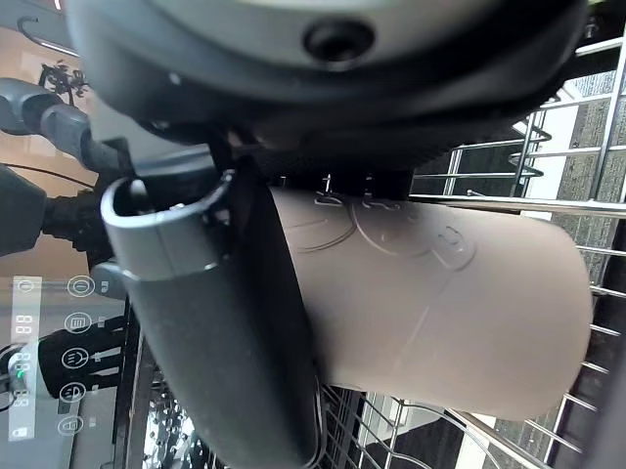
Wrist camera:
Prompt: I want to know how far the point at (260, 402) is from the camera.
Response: Around 2.7 inches

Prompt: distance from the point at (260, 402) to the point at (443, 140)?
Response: Around 2.8 inches

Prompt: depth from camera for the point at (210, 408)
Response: Around 2.7 inches

